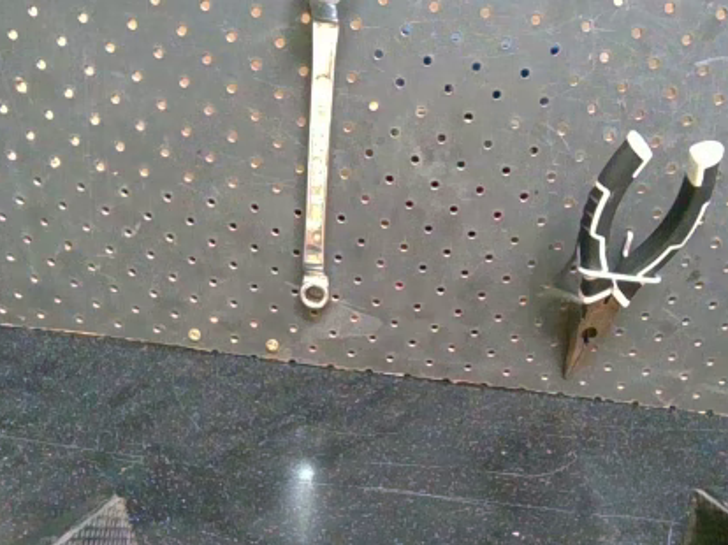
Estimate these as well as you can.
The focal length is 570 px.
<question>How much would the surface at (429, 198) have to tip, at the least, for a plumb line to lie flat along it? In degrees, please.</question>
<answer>4°</answer>
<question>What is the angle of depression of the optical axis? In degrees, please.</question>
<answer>26°</answer>
